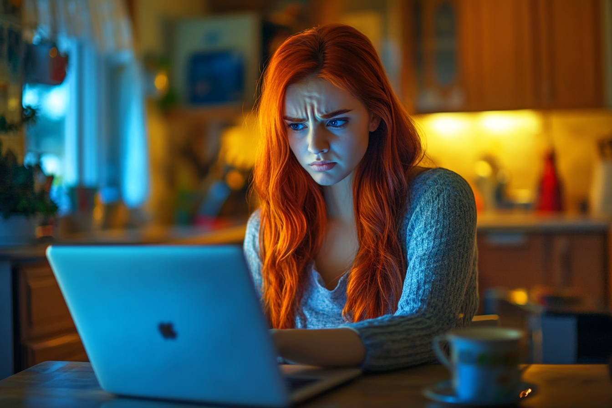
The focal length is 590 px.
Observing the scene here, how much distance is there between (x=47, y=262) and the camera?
5.60 ft

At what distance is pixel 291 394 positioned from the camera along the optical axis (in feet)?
2.27

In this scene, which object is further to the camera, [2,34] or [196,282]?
[2,34]

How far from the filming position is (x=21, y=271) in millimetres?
1621

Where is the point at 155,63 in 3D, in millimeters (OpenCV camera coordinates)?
(-843, -787, 3299)

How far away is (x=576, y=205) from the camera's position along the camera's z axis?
3.68 m

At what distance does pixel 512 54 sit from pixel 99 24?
2.37m

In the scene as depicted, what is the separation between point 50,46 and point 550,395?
192cm

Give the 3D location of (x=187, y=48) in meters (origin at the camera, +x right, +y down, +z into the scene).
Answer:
(-0.71, -0.93, 3.55)

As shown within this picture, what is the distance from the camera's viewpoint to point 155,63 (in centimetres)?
330

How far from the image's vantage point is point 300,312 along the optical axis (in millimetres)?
1256

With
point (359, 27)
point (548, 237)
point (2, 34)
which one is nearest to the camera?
point (2, 34)

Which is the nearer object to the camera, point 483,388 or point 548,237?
point 483,388

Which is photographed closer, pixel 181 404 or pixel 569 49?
pixel 181 404

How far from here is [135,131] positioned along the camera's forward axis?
313 cm

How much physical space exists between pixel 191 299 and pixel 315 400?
7.9 inches

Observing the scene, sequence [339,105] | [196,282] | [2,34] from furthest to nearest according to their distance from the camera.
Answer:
[2,34] > [339,105] > [196,282]

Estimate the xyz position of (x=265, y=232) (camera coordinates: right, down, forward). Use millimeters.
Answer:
(-92, 64, 1337)

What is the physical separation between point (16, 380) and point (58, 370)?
7cm

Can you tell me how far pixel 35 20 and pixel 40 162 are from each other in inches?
31.0

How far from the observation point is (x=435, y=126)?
12.9 feet

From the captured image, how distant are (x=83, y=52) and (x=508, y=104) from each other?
244 cm

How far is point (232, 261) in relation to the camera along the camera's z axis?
0.62 metres
